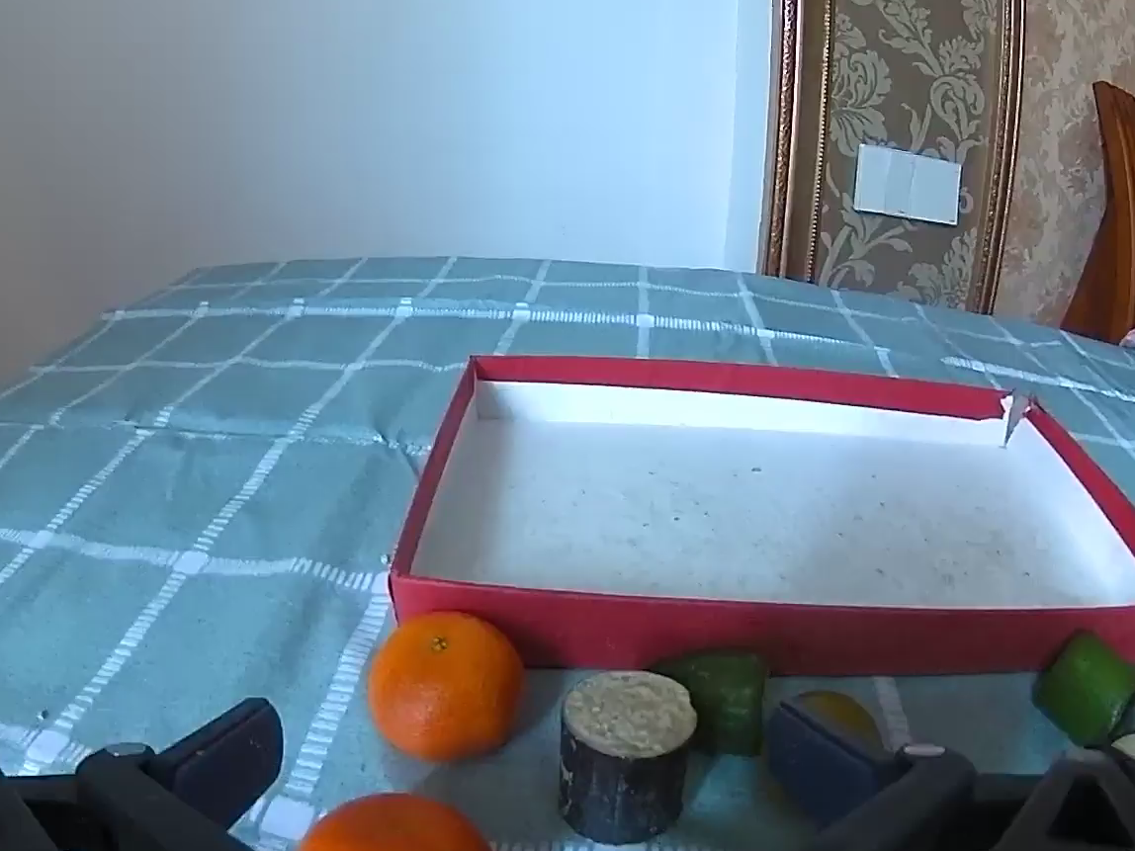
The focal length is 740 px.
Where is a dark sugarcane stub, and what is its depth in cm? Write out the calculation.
Pixel: (625, 723)
Opposite edges: (561, 755), (687, 760)
Size in pixels = √((687 - 561)² + (760 - 755)²) = 126 px
Physical size ≈ 3.1 cm
Distance from the camera = focal length · physical size / size in pixels = 740 · 3.1 / 126 = 18.2 cm
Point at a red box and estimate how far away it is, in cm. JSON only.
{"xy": [575, 433], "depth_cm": 36.9}
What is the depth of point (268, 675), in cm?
23.1
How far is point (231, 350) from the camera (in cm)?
48.7
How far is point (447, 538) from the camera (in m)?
0.29
